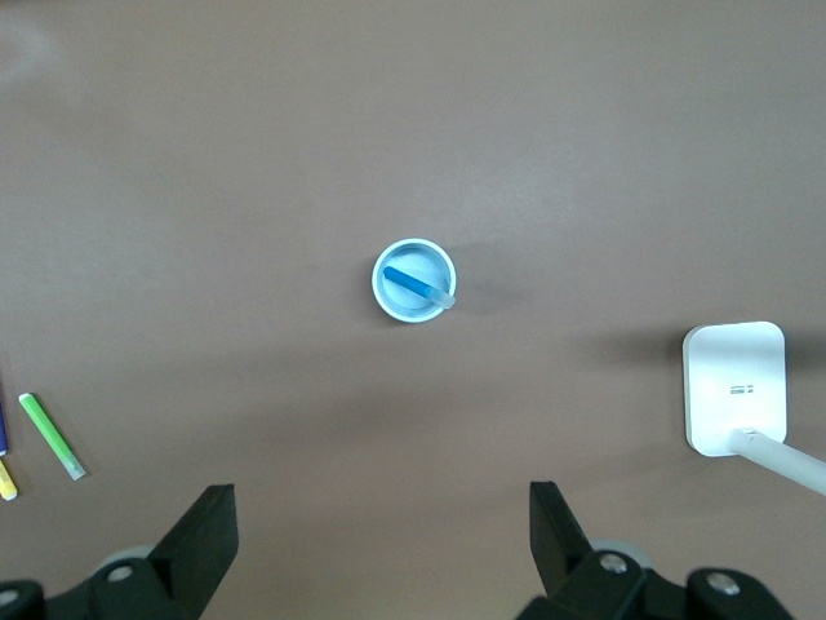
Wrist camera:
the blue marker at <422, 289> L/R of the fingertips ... Right.
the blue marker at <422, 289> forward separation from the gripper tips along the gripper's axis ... 0.44m.
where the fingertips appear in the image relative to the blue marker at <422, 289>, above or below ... Below.
